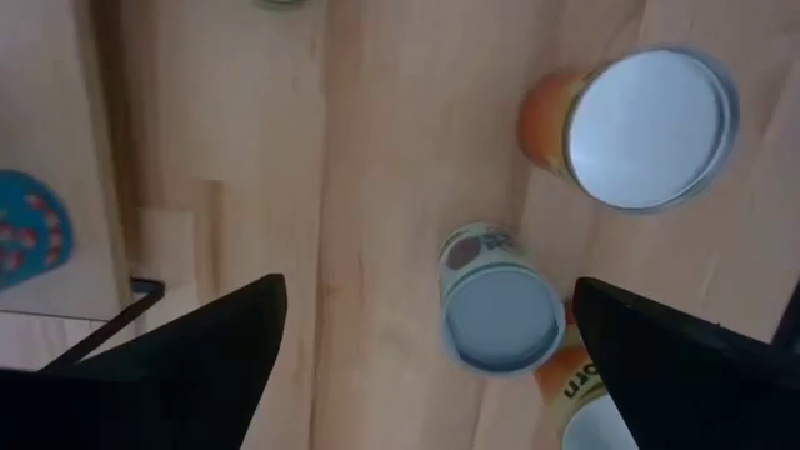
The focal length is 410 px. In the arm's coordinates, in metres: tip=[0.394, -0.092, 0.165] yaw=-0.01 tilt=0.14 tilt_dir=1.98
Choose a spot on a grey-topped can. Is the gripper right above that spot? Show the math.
Grey-topped can: at (501, 301)
Where the gripper would land: (433, 201)
Error right in the picture ≈ 0.035 m
Error up in the picture ≈ -0.042 m
Picture right, in the arm's axes = (cos(yaw), sin(yaw)) = (cos(-0.01), sin(-0.01)) = (1.000, -0.010)
Picture up, in the arm's axes = (-sin(yaw), cos(yaw)) = (0.010, 1.000)
Move = error right × picture right + error up × picture up = 0.035 × (1.000, -0.010) + (-0.042) × (0.010, 1.000) = (0.035, -0.042) m
Goal = tip + move = (0.394, -0.092) + (0.035, -0.042) = (0.429, -0.134) m
Distance to move = √(0.035² + (-0.042)²) = 0.055 m
Lined up (within 0.02 m)? 0.055 ≥ 0.02, so no
